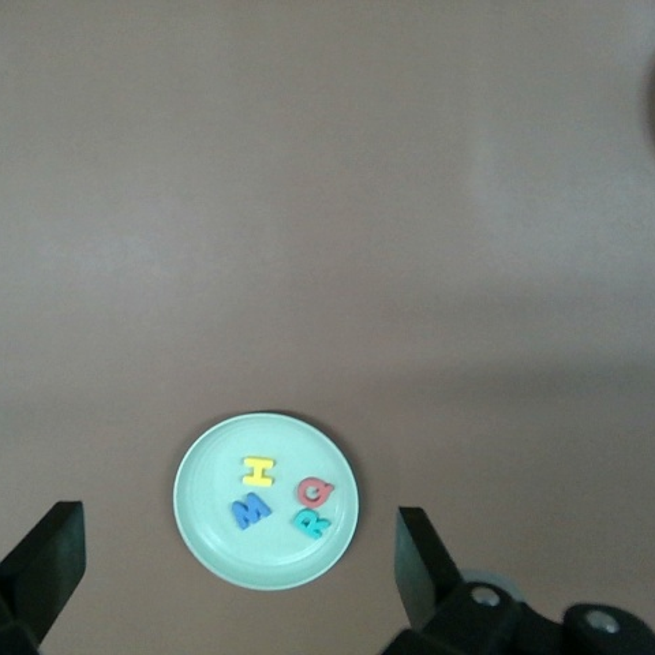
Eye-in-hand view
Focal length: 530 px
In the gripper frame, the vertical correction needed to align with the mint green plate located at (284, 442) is 9.3 centimetres down.
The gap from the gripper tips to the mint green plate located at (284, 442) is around 41.8 centimetres.
